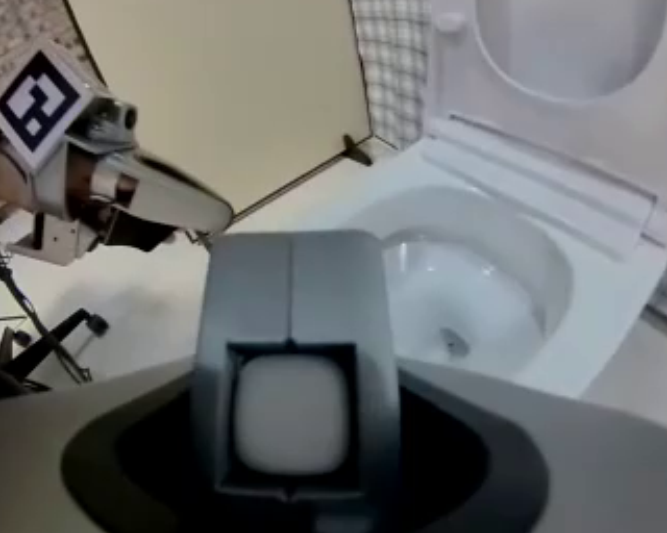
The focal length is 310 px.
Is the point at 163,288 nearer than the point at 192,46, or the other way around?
the point at 192,46

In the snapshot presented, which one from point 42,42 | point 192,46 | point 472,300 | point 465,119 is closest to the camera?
point 42,42

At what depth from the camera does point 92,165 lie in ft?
0.564

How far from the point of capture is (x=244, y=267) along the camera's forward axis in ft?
0.288

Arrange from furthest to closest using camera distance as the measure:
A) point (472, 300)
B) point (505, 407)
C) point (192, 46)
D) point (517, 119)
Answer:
point (192, 46) → point (472, 300) → point (517, 119) → point (505, 407)

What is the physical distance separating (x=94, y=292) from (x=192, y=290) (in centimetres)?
42.9

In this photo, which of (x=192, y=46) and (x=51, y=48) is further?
(x=192, y=46)

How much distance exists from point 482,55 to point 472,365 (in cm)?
46.2

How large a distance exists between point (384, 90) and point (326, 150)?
1.089ft

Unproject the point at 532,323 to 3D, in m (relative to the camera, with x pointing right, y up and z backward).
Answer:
(0.264, -0.084, -0.397)

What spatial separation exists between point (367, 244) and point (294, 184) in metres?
1.166

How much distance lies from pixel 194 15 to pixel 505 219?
938 millimetres

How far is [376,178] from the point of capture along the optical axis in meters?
0.446

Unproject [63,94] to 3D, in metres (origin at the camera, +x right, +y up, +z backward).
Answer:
(-0.170, 0.101, -0.136)

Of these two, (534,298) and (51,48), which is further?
(534,298)

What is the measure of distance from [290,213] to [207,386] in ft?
3.498

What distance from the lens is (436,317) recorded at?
0.553 m

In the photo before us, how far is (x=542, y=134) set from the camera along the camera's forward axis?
1.096 ft

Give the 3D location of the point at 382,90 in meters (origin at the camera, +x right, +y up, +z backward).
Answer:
(0.195, 0.640, -1.042)

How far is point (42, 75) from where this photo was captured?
0.421ft

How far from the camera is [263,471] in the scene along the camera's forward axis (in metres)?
0.073

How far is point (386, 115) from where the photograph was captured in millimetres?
1103

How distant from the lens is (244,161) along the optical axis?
1.040 metres
